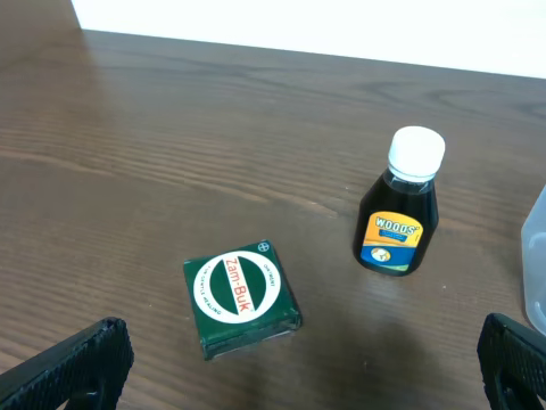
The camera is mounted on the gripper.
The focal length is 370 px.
> between the spot at pixel (324,146) and the spot at pixel (503,40) which is further from camera
spot at pixel (503,40)
> between the spot at pixel (395,261) and the spot at pixel (254,67) which is further from camera
spot at pixel (254,67)
> between the spot at pixel (375,363) and the spot at pixel (42,180) which is further from camera
spot at pixel (42,180)
> Taking 30 centimeters as the threshold, is the spot at pixel (353,46) beyond it from the camera?
Yes
